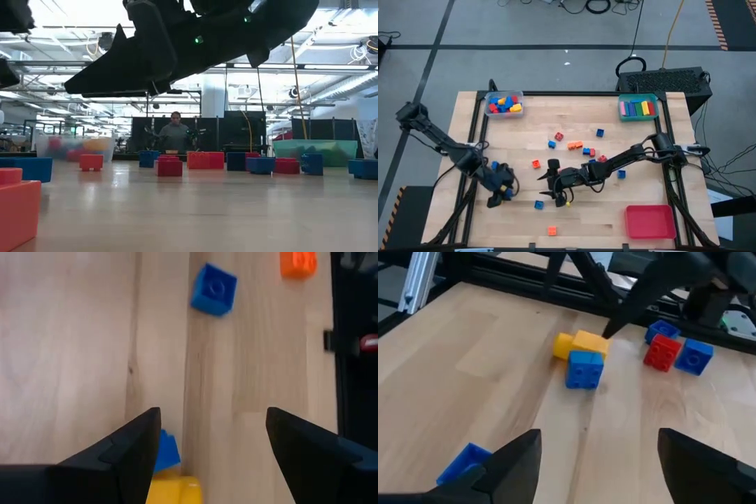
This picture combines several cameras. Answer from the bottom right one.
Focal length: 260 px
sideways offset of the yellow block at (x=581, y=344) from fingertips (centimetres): 0.4 to the left
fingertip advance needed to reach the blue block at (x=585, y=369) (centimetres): 14.3
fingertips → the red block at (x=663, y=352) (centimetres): 21.6
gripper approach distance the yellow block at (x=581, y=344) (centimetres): 16.9
